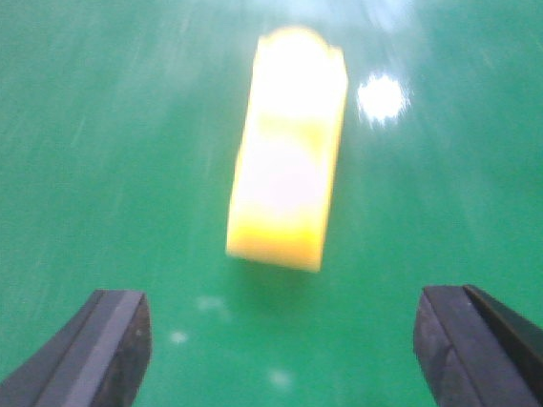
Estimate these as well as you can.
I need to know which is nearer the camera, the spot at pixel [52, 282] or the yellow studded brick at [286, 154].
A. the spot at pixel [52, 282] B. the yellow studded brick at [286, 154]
B
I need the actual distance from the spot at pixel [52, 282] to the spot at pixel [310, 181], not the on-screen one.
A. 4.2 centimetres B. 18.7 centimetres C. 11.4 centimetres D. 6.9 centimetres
C
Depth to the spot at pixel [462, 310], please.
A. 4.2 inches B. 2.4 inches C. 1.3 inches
A
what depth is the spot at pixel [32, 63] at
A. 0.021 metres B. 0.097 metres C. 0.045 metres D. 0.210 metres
D
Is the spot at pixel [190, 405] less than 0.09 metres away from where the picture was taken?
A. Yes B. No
B
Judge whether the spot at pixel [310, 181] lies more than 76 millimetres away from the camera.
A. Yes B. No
A
